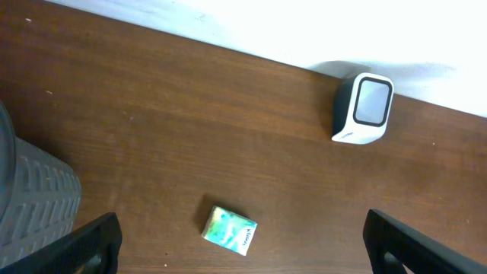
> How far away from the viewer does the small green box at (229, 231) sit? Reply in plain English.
Approximately 0.388 m.
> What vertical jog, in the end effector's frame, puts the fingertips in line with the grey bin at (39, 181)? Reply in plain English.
You'd move 0.061 m down.
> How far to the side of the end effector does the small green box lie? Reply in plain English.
It comes to 0.023 m left.
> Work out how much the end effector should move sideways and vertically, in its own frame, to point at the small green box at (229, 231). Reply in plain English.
Go 0.023 m left and 0.231 m down.
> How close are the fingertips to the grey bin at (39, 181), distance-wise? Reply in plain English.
About 0.223 m straight-line.
